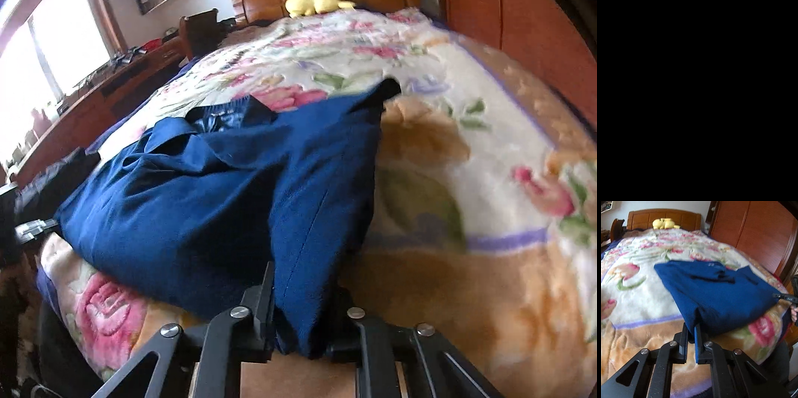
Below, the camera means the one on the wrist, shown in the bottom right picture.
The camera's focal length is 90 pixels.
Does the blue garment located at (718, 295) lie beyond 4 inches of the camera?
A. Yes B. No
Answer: A.
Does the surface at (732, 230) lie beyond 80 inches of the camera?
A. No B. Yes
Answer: A.
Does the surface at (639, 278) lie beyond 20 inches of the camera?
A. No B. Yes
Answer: A.
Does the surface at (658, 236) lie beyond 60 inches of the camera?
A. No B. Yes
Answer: A.
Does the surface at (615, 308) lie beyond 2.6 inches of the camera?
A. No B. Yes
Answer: B.
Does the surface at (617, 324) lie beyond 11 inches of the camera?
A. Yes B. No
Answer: B.
